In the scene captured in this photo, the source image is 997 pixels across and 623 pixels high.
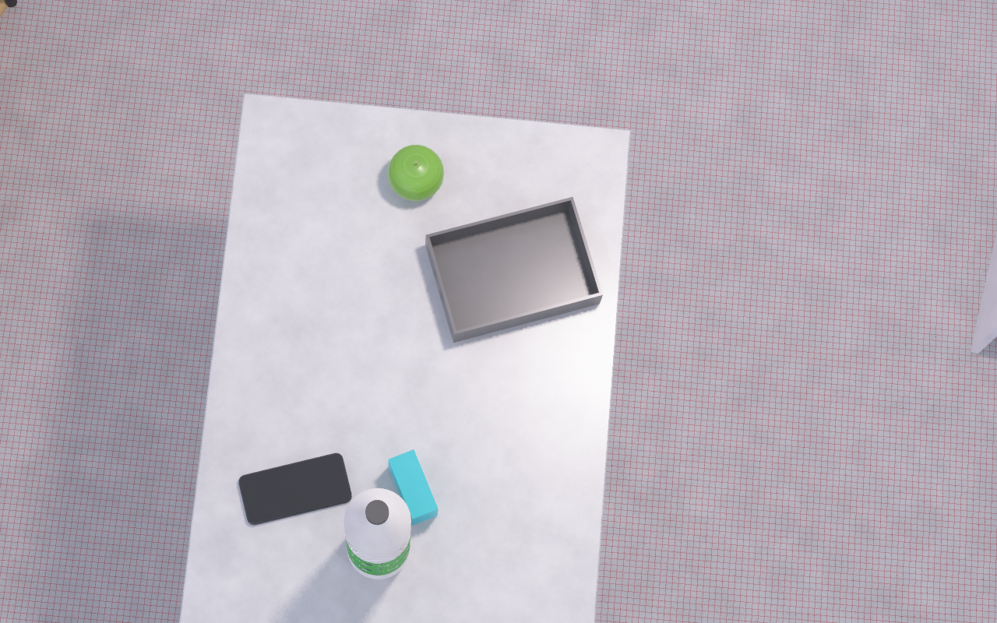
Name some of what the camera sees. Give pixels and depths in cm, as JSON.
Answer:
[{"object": "bin", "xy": [513, 269], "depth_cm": 319.7}, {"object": "phone", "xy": [294, 488], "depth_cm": 309.5}]

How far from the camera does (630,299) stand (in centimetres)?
389.1

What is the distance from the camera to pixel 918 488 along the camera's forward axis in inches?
150.71

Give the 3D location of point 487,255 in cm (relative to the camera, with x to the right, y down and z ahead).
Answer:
(-1.5, -8.1, 320.1)

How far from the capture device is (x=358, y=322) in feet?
10.399

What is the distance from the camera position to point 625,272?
390.4 centimetres

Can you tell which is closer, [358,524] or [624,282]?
[358,524]

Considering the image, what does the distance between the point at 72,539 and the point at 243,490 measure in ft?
2.477

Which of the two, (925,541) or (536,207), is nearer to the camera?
(536,207)

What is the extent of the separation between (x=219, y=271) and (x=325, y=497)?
0.880 m

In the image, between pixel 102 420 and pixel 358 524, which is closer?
pixel 358 524

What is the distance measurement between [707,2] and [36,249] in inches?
51.16

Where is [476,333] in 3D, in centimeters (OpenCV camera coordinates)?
(-3.2, 3.2, 315.3)

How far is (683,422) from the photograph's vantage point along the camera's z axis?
383.9cm

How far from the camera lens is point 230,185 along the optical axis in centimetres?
391.1

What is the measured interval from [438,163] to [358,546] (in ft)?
2.037

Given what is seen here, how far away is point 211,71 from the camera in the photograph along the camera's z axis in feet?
13.006

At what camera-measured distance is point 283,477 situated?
3.098 m
